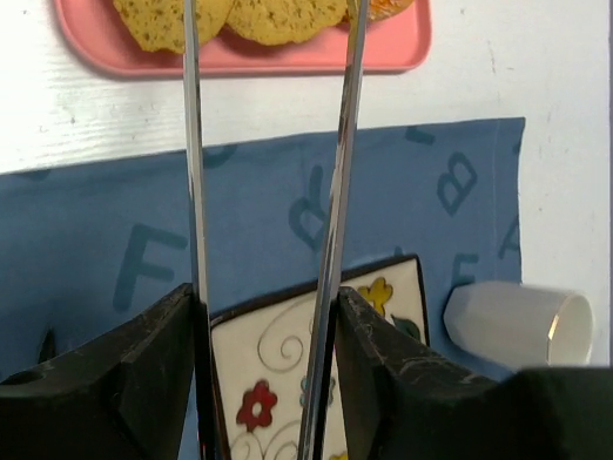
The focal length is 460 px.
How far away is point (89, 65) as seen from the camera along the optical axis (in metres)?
0.264

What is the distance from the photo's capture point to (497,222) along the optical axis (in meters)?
0.515

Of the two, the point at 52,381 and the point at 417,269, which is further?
the point at 417,269

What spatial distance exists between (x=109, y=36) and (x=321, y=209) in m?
0.191

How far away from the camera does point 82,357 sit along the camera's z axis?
84mm

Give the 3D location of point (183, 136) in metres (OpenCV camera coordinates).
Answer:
(-0.081, -0.061, 0.301)

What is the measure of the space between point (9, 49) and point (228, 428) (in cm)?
26.8

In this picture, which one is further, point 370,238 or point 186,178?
point 370,238

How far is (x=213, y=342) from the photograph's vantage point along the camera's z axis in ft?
0.985

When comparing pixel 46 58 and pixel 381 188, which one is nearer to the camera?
pixel 46 58

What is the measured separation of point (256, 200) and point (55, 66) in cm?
15.0

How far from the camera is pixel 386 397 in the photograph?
7.0 centimetres

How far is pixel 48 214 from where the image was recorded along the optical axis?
0.830ft

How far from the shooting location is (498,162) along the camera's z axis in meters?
0.505

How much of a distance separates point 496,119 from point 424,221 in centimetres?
14.5

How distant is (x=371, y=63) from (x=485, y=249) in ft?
0.795

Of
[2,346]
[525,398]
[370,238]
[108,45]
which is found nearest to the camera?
[525,398]

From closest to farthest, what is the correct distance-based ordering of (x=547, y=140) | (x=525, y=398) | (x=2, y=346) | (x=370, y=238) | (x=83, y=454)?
(x=525, y=398), (x=83, y=454), (x=2, y=346), (x=370, y=238), (x=547, y=140)

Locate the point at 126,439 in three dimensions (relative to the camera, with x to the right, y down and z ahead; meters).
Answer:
(-0.033, 0.038, 0.081)

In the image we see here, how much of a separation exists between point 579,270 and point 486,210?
0.810 ft

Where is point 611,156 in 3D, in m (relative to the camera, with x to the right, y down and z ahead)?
(0.443, -0.106, 0.692)

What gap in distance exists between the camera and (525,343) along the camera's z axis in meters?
0.394

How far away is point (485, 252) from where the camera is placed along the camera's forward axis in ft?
1.667
